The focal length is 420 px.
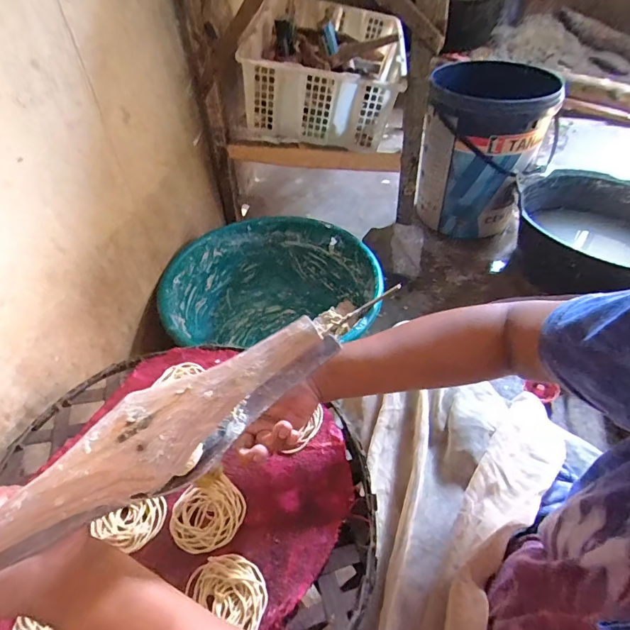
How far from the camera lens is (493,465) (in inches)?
19.92

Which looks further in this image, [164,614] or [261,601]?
[261,601]

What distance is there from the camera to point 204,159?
106.2 centimetres

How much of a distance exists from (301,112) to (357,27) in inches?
19.01

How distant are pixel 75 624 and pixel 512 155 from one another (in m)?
1.14

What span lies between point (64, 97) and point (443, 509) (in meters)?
0.74

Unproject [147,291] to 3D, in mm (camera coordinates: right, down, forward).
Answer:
(-322, -44, 811)

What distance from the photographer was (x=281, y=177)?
148.6cm

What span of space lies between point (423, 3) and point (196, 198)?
0.63 metres

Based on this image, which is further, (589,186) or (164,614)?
(589,186)

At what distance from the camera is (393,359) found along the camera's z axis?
0.45 meters

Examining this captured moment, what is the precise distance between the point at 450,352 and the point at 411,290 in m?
0.61

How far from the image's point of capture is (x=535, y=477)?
50.5 centimetres

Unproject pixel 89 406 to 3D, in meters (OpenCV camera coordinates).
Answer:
(-0.289, 0.118, 0.541)

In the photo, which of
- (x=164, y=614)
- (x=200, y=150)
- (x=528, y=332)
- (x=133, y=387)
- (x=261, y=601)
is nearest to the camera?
(x=164, y=614)

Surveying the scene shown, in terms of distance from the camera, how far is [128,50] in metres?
0.74

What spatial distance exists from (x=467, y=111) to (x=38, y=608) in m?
1.12

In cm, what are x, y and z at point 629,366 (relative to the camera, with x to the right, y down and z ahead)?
(22.4, 3.7, 30.1)

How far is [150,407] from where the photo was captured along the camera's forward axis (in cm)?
30.8

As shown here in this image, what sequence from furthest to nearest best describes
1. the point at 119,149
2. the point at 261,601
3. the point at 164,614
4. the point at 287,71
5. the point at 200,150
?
the point at 200,150 > the point at 287,71 > the point at 119,149 > the point at 261,601 > the point at 164,614

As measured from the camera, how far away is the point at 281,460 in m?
0.48

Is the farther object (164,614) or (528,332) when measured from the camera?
(528,332)

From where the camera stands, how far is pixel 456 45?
81.28 inches
